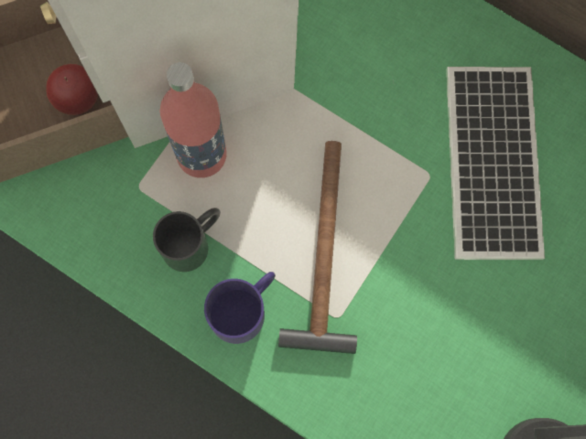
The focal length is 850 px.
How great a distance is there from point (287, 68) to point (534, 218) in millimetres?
423

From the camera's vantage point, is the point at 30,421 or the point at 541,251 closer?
the point at 541,251

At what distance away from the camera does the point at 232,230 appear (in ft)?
4.106

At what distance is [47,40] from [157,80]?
312 millimetres

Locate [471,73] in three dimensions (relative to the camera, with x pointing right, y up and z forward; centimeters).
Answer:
(27.3, 22.4, 130.0)

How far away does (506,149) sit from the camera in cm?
127.6

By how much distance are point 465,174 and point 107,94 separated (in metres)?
0.535

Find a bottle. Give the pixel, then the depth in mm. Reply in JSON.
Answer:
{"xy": [192, 123], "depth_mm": 1070}

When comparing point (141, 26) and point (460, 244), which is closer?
point (141, 26)

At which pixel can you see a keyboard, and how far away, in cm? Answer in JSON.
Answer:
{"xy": [493, 164], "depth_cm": 126.7}

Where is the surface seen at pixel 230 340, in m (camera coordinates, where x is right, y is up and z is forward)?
(-0.087, -0.168, 1.173)

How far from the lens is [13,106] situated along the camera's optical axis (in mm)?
1277

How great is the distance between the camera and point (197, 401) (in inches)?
72.79

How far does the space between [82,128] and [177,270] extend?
0.241 meters

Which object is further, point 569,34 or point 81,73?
point 569,34

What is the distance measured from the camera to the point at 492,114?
1.288m

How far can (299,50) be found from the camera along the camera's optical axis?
132.2cm

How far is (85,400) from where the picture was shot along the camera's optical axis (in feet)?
6.052

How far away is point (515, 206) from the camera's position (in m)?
1.252
